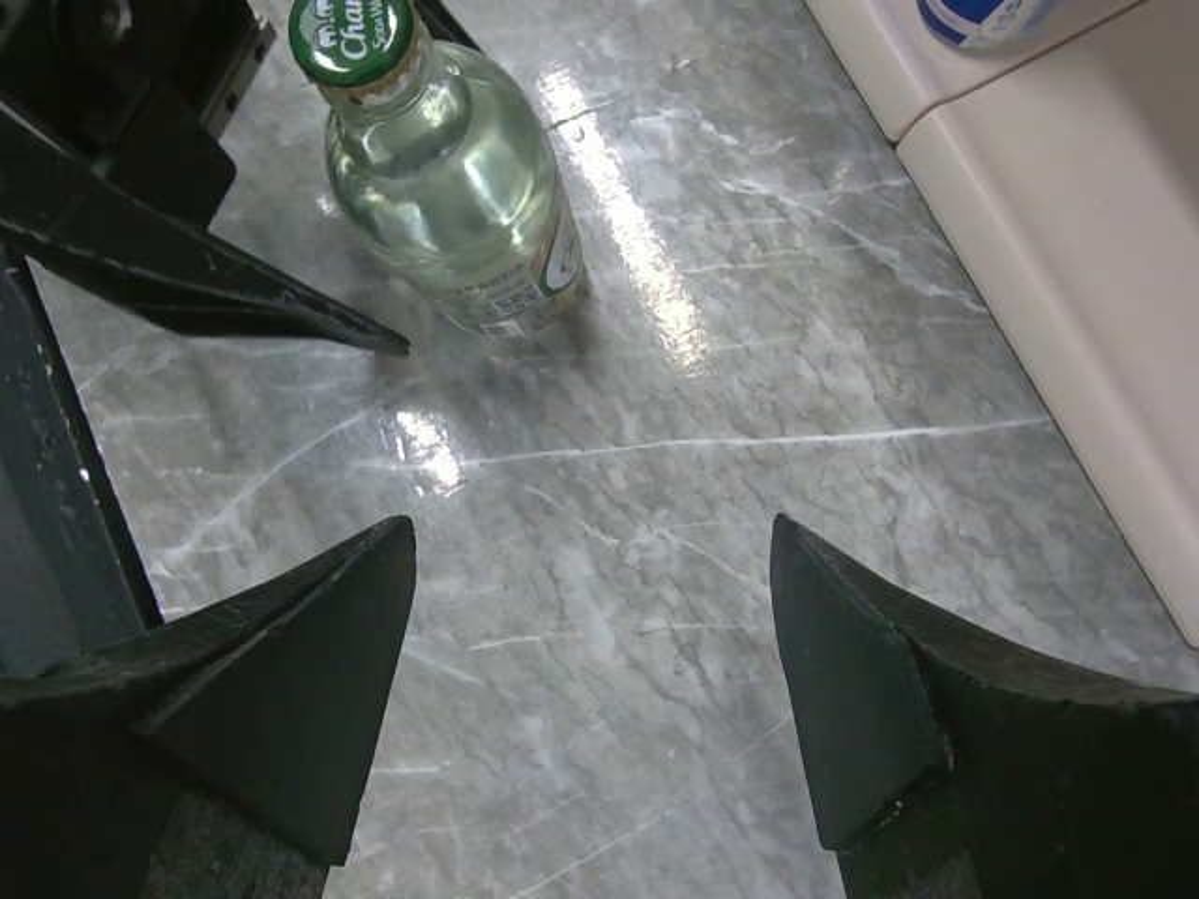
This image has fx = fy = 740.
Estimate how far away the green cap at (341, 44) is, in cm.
15.7
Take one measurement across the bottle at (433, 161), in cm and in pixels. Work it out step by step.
Real size ≈ 6.0 cm
Opposite edges: (333, 193), (540, 127)
Apparent size = √((540 − 333)² + (193 − 127)²) = 217 px
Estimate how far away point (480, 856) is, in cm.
29.8
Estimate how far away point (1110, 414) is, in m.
0.269
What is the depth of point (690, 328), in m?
0.311
